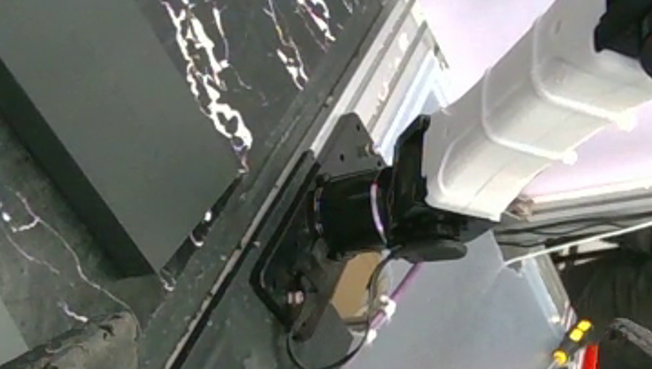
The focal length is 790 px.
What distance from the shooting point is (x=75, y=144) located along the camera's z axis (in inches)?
16.09

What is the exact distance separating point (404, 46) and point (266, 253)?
0.313 meters

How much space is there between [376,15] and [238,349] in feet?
1.228

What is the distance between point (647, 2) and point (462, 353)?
53.5cm

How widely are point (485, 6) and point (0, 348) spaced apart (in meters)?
0.578

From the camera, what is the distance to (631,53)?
322mm

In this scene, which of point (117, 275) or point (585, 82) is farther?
point (117, 275)

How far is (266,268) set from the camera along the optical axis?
54.5 cm

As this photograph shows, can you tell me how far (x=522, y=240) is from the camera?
2.927 ft

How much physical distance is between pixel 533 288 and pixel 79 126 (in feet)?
2.236

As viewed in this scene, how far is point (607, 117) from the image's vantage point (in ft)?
1.244

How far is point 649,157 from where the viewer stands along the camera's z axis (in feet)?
2.704

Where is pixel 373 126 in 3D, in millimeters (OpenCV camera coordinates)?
(44, -51, 709)

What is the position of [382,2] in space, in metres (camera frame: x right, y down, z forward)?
(0.058, -0.180, 0.794)

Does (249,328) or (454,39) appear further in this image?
(454,39)

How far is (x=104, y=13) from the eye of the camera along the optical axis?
0.440 m

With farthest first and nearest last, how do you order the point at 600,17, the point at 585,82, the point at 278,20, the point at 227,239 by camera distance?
the point at 278,20
the point at 227,239
the point at 585,82
the point at 600,17

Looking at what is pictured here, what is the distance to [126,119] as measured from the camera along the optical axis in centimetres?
43.9

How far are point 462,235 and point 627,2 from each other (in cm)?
24.3

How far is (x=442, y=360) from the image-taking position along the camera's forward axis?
738 millimetres

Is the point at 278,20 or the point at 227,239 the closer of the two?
the point at 227,239

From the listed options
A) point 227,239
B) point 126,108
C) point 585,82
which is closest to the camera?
point 585,82

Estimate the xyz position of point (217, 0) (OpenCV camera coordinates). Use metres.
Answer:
(-0.074, -0.127, 0.560)
